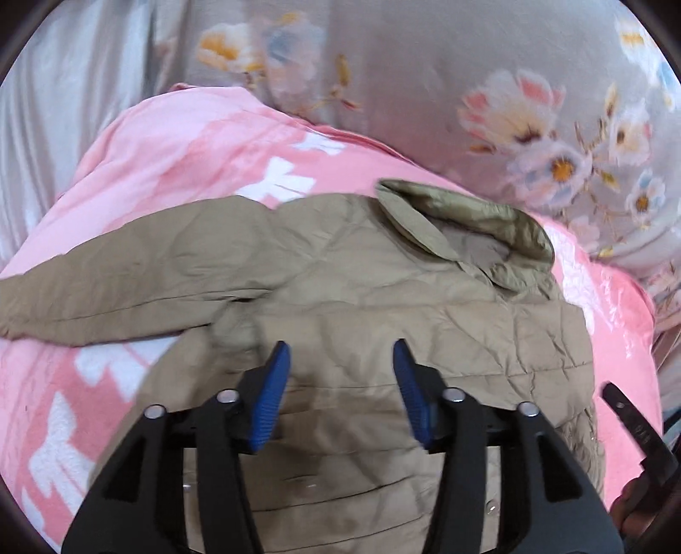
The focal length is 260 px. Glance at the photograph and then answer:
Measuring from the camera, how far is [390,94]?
389 millimetres

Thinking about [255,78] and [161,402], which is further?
[255,78]

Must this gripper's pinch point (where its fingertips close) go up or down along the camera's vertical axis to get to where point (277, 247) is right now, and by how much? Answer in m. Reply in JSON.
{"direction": "up", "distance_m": 0.064}

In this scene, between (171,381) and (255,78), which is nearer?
(171,381)

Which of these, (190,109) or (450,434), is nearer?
(450,434)

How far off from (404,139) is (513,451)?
1.761ft

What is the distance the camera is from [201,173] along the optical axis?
0.34 m

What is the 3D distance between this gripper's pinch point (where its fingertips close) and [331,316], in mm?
88

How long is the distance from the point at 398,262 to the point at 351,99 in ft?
1.21

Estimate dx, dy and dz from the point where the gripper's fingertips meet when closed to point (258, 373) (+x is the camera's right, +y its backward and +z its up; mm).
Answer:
(-30, 40, -1)

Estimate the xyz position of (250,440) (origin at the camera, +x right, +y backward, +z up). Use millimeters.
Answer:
(-25, -61, -46)

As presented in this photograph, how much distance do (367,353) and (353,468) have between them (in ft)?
0.30

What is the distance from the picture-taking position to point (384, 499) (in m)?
0.13

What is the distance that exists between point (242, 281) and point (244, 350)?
6.5 centimetres

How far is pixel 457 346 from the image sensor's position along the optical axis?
223 mm

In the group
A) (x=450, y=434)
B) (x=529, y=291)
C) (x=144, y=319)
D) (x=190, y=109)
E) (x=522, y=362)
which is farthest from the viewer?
(x=190, y=109)

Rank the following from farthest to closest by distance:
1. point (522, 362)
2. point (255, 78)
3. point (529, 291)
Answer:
point (255, 78), point (529, 291), point (522, 362)

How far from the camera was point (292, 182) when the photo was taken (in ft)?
1.27

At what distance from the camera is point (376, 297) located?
243mm

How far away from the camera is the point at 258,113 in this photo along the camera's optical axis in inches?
17.55

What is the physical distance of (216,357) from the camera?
0.577ft

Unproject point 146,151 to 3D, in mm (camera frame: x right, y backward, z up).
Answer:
(-325, -313, 212)

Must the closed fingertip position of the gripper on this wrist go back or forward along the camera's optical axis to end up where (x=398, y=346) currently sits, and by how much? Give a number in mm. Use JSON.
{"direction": "back", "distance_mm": 20}

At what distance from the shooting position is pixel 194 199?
1.070ft

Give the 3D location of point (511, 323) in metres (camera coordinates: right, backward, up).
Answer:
(0.191, -0.243, -0.051)

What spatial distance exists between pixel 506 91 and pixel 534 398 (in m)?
0.45

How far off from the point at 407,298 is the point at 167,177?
1.279ft
